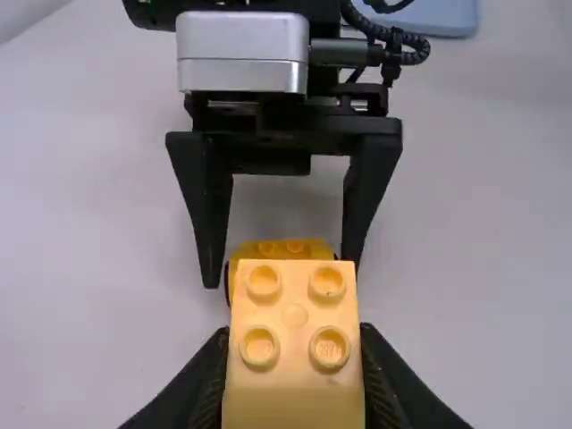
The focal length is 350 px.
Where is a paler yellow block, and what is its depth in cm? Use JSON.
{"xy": [295, 403], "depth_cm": 7.8}
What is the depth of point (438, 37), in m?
0.40
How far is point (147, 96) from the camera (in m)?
0.33
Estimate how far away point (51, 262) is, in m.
0.22
